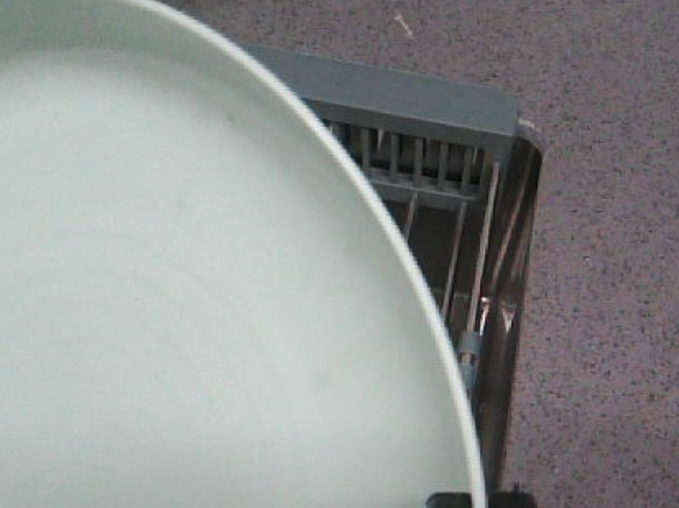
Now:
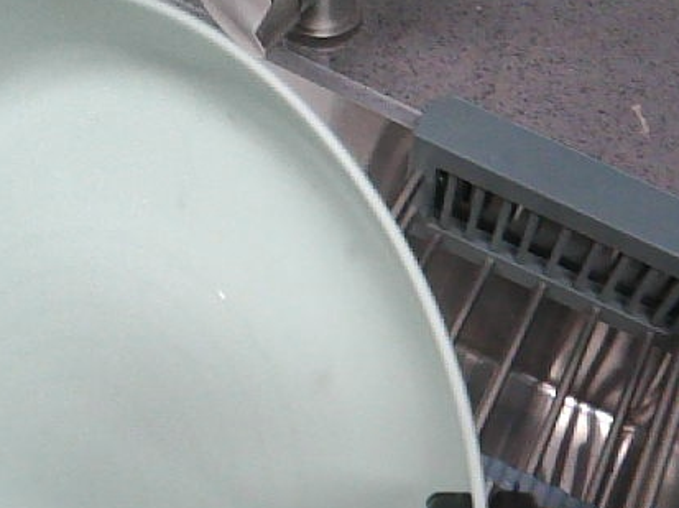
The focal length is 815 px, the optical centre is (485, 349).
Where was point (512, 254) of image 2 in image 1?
hidden
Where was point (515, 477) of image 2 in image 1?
hidden
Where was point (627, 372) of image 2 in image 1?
[450, 244]
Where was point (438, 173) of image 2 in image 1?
hidden
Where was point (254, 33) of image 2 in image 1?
hidden
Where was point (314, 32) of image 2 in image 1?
hidden
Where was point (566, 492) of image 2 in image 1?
hidden
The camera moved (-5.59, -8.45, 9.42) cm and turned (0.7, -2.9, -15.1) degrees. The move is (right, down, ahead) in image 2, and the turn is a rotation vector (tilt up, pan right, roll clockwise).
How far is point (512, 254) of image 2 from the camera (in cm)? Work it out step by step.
Match in image 1: hidden, so can't triangulate
Depth by eye ≈ 47.1 cm
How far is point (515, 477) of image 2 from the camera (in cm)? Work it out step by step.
Match in image 1: hidden, so can't triangulate
Depth by eye ≈ 42.8 cm
